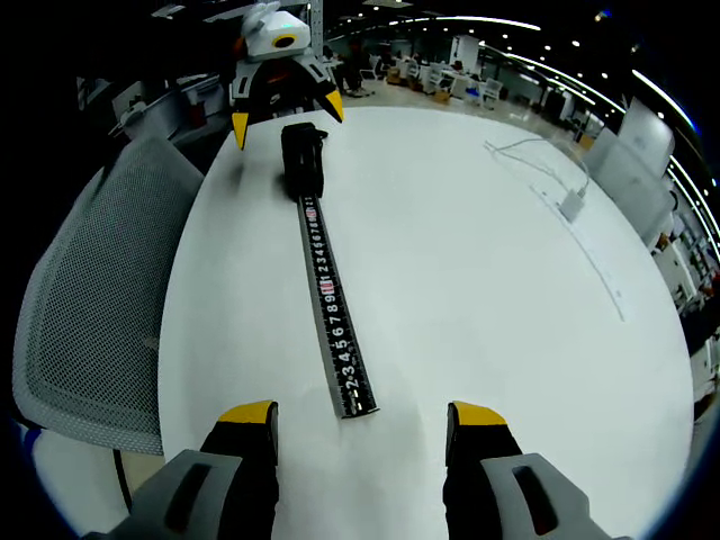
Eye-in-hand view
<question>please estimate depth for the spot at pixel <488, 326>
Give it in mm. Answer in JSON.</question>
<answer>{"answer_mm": 186}</answer>
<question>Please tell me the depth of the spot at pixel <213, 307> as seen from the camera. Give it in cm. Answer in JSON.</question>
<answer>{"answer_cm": 19.0}</answer>
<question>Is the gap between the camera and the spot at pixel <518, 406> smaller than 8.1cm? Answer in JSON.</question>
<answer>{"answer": false}</answer>
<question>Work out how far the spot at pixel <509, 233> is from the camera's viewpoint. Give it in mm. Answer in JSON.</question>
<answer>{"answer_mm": 250}</answer>
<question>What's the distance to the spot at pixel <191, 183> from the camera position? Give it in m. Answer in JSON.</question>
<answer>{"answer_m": 0.317}</answer>
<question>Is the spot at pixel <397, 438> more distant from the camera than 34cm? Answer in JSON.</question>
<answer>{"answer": false}</answer>
